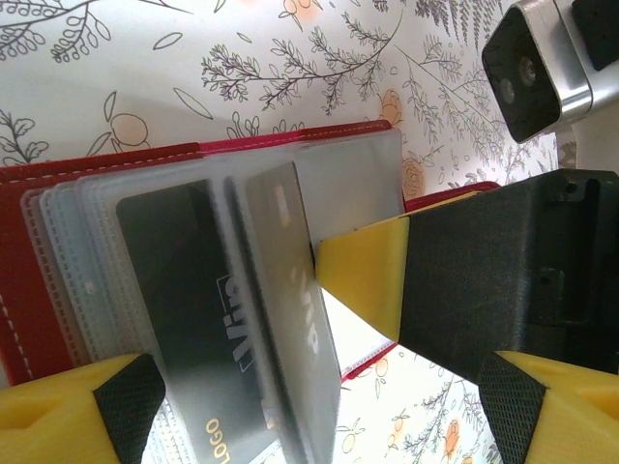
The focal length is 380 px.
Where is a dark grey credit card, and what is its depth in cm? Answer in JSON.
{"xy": [168, 224], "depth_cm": 9.3}
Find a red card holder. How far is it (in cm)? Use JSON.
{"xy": [35, 347], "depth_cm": 8.0}
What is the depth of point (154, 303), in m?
0.09
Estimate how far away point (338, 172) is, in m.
0.15
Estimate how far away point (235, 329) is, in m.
0.11
